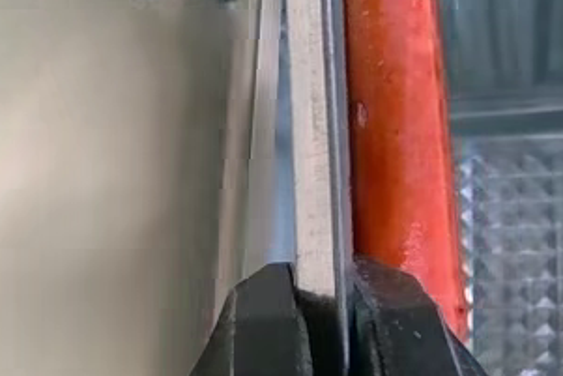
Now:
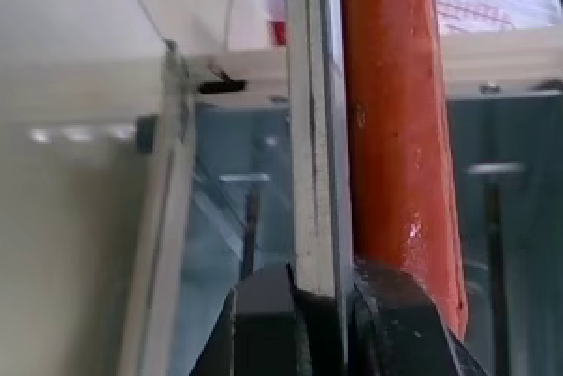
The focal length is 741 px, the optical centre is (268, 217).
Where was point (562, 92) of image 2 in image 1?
out of view
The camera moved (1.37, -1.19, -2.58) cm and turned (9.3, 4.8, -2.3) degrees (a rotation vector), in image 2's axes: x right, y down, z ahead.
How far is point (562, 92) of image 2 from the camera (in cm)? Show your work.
In image 1: out of view, so can't triangulate
Depth ≈ 25.4 cm
